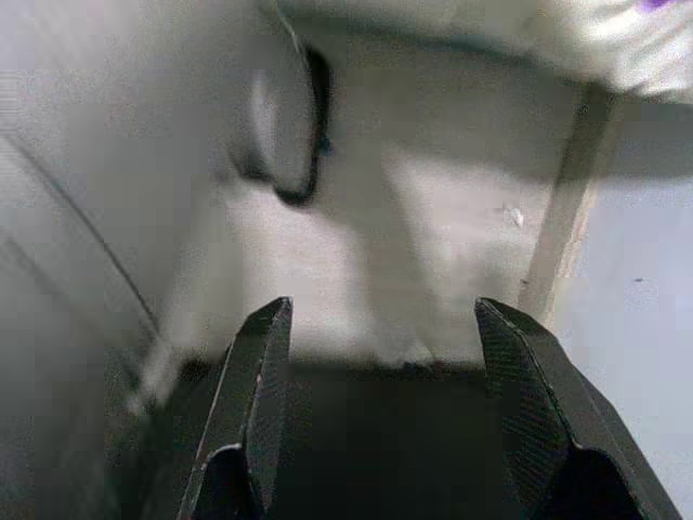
<question>Estimate how far from the lens the surface at (480,320) is.</question>
<answer>11.2 centimetres</answer>
<question>how far away is the surface at (612,445) from the camera in this shot</question>
<answer>6.7 centimetres</answer>
<question>Please report the distance between the lens and the surface at (517,358).</question>
<answer>8.1 centimetres</answer>
